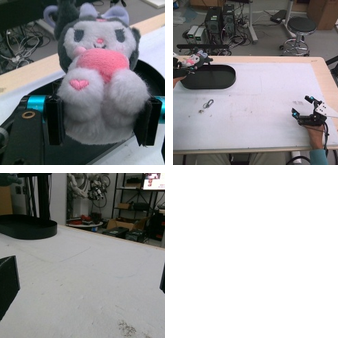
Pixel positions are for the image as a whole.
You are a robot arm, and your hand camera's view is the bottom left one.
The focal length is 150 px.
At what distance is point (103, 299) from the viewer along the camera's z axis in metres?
0.203

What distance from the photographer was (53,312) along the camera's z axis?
0.578 ft

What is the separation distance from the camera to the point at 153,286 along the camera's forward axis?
0.238 m

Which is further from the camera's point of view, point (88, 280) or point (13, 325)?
point (88, 280)

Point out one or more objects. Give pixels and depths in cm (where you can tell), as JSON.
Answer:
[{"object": "rough white mat", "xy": [82, 273], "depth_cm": 26.5}, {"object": "tray", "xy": [22, 226]}]

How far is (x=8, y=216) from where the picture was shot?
606mm

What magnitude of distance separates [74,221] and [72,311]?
9.612ft

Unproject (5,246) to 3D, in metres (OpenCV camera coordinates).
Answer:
(-0.193, -0.023, 0.365)

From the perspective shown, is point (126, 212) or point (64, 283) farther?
point (126, 212)

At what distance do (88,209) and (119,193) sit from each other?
0.715m

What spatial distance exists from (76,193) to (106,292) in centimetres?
282.6

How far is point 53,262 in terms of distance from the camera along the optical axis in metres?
0.294

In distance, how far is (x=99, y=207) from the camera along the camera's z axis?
11.154 feet

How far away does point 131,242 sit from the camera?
0.442 m

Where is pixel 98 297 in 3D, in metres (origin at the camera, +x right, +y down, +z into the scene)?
(0.022, 0.057, 0.207)

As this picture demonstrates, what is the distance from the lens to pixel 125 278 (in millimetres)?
256

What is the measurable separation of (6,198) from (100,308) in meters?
2.007

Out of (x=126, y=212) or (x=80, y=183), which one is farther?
(x=126, y=212)
